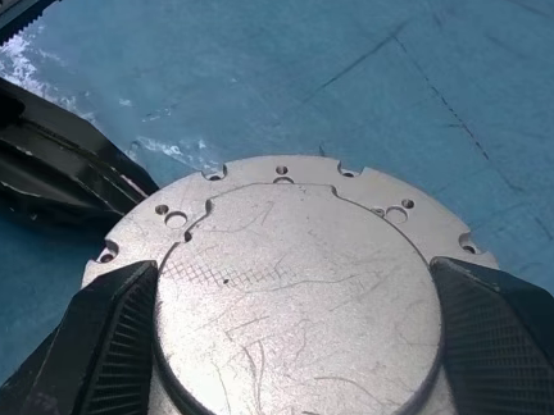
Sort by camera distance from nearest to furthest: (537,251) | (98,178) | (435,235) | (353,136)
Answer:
(435,235) → (98,178) → (537,251) → (353,136)

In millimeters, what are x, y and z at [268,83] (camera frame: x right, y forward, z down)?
(-4, 202, -49)

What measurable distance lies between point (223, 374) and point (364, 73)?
0.503 ft

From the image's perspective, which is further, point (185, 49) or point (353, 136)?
point (185, 49)

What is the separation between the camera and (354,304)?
0.096 meters

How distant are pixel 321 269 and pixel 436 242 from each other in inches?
1.14

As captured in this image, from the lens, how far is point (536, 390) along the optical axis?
0.233ft

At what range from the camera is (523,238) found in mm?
162

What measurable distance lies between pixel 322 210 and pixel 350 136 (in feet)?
0.267

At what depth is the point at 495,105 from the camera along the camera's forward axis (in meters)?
0.199

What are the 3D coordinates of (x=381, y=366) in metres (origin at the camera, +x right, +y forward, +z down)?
(0.018, 0.088, 0.027)

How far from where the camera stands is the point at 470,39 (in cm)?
22.4

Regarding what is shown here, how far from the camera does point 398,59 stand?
0.702ft

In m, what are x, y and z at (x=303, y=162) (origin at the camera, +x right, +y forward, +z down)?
(0.006, 0.129, -0.011)

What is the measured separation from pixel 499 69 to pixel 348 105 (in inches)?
2.62

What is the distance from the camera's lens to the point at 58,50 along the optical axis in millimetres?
212

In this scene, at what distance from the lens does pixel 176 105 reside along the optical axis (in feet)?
0.635

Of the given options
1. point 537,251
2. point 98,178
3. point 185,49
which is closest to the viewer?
point 98,178

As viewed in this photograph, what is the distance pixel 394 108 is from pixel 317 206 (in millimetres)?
98

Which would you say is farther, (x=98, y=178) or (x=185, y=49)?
(x=185, y=49)

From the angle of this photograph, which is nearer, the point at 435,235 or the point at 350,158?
the point at 435,235

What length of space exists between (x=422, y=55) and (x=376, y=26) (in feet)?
0.086

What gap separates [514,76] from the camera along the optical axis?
8.25 inches
